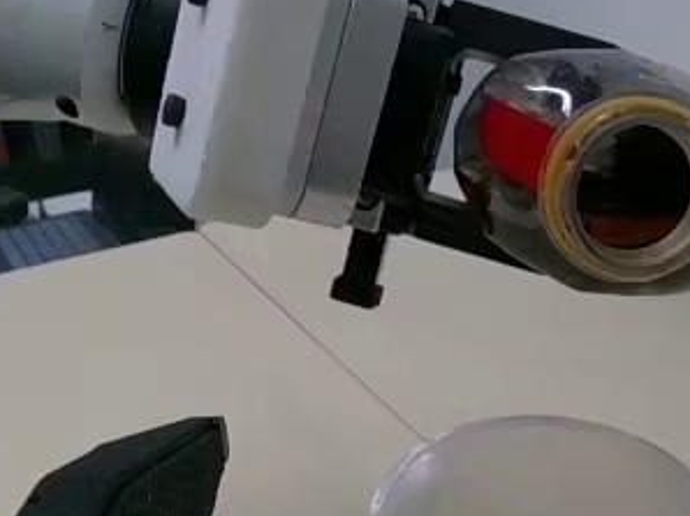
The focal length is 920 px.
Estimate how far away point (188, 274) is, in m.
0.66
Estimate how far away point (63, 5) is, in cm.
18.4
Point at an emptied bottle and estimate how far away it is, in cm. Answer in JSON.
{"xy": [605, 167], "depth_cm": 14.8}
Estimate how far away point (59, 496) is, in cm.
7.4
